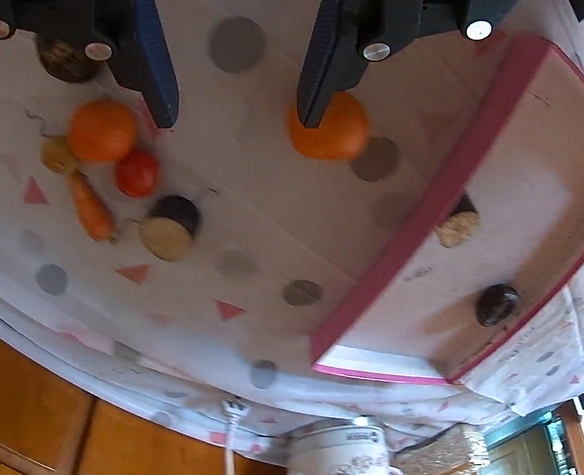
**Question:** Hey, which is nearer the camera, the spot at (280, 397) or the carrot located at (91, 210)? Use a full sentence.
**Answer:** Looking at the spot at (280, 397) and the carrot located at (91, 210), the camera sits closer to the carrot located at (91, 210).

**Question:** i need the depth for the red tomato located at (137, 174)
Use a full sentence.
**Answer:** The red tomato located at (137, 174) lies at roughly 190 millimeters from the camera.

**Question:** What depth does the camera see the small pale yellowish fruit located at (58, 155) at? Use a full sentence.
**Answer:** The small pale yellowish fruit located at (58, 155) is at a depth of 178 millimeters.

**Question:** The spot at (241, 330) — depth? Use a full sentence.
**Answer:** Relative to the camera, the spot at (241, 330) sits at a depth of 308 millimeters.

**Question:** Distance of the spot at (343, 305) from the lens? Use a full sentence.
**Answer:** The camera is separated from the spot at (343, 305) by 280 millimeters.

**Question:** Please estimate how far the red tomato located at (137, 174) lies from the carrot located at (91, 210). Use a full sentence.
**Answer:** Measured point to point, the red tomato located at (137, 174) and the carrot located at (91, 210) are 55 millimeters apart.

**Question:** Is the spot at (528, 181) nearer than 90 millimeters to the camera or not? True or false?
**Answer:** false

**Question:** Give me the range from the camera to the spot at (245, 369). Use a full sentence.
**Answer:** The scene depth at the spot at (245, 369) is 330 millimeters.

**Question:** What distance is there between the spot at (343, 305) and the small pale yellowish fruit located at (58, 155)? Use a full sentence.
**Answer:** The distance separating the spot at (343, 305) and the small pale yellowish fruit located at (58, 155) is roughly 235 millimeters.

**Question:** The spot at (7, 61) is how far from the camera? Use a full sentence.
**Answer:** From where the picture was taken, the spot at (7, 61) is about 150 millimeters away.

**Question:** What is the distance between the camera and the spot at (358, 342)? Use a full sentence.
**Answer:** From where the picture was taken, the spot at (358, 342) is about 321 millimeters away.

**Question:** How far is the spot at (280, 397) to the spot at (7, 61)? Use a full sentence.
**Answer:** The distance separating the spot at (280, 397) and the spot at (7, 61) is roughly 381 millimeters.

